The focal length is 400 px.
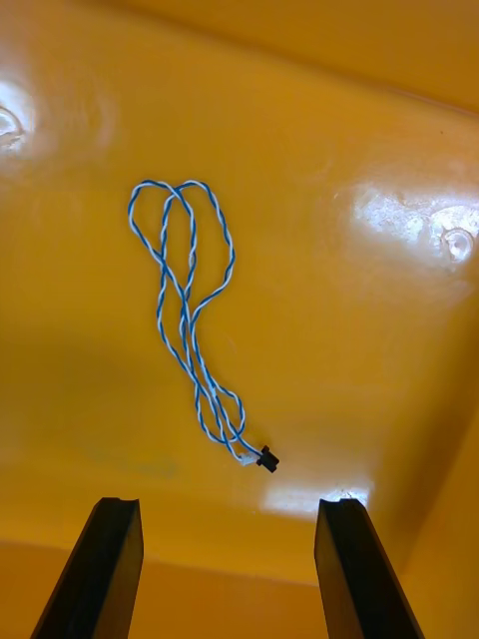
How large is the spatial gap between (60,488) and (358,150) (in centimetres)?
22.5

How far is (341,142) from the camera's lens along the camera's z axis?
16.8 cm

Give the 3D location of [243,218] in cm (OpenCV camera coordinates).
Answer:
(0.6, -4.5, 17.5)

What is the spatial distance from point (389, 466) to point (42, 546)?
201mm

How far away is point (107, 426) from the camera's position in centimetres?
20.2

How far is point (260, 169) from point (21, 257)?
0.113m

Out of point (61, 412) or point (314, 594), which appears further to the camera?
point (314, 594)

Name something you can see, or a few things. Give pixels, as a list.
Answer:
- blue-and-white cable (185, 310)

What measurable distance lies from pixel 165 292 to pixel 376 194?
105 mm

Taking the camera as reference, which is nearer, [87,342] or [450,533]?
[87,342]

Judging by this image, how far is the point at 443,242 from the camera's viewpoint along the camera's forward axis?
182 millimetres

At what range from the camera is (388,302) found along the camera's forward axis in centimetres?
18.9

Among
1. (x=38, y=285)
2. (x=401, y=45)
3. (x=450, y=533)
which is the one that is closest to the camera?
(x=401, y=45)

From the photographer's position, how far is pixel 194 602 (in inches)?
8.44

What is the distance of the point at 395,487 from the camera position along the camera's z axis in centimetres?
22.2

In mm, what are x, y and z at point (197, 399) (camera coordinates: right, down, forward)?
(-17, 40, 197)

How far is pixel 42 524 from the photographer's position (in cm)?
21.7

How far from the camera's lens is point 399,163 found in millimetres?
171
